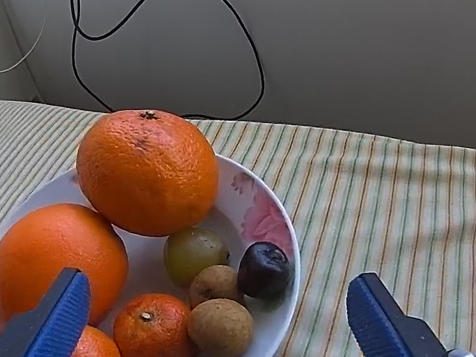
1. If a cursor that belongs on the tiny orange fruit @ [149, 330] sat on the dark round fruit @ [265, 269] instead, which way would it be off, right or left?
right
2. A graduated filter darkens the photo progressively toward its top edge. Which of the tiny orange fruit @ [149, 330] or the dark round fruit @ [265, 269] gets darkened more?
the dark round fruit
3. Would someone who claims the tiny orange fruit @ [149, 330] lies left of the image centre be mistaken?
no
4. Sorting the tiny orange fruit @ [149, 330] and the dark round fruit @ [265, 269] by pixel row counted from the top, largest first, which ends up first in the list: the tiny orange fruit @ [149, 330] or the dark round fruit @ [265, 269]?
the tiny orange fruit
